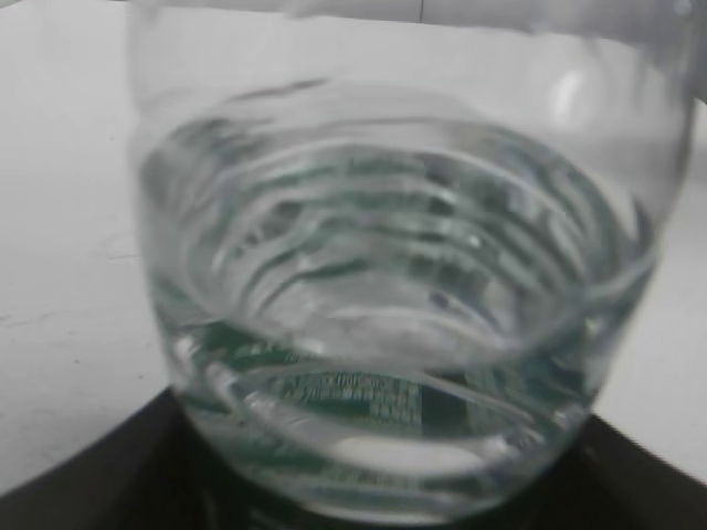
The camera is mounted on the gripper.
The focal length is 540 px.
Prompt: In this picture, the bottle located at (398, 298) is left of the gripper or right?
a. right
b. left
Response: a. right

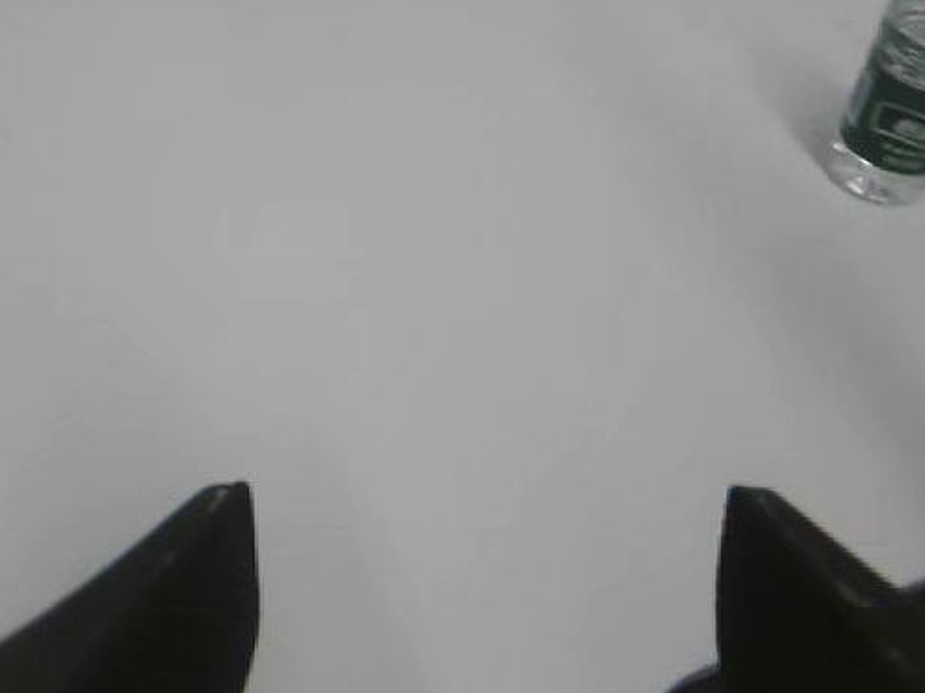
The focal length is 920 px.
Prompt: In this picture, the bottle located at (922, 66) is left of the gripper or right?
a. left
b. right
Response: b. right

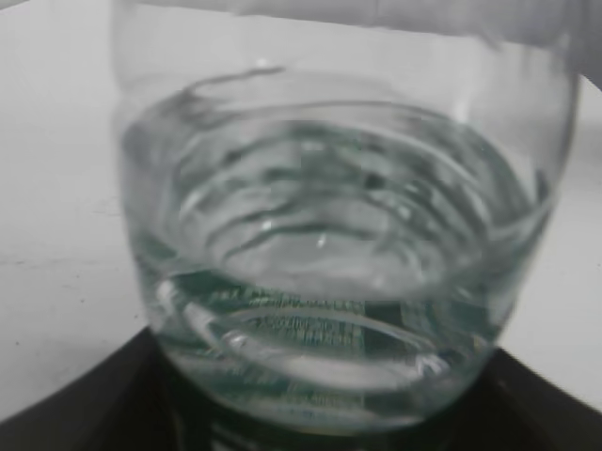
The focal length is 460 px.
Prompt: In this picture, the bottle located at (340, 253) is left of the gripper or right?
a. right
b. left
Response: a. right

